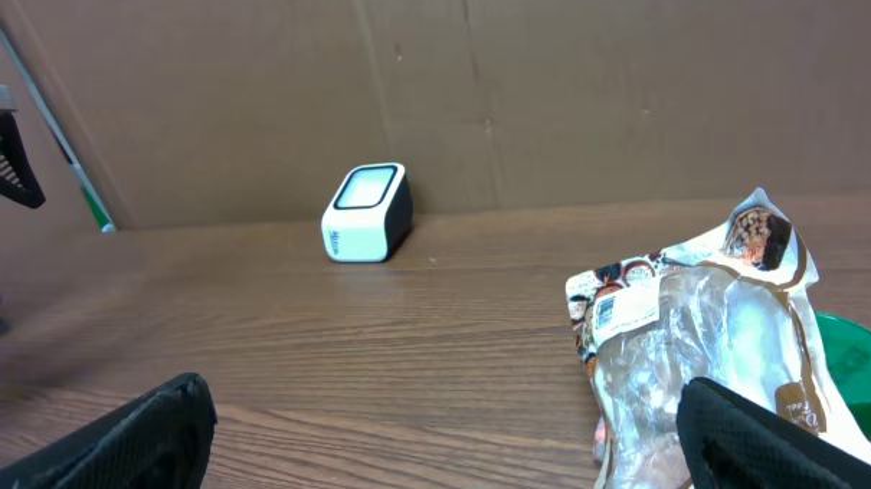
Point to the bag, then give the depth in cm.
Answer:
[691, 360], 23cm
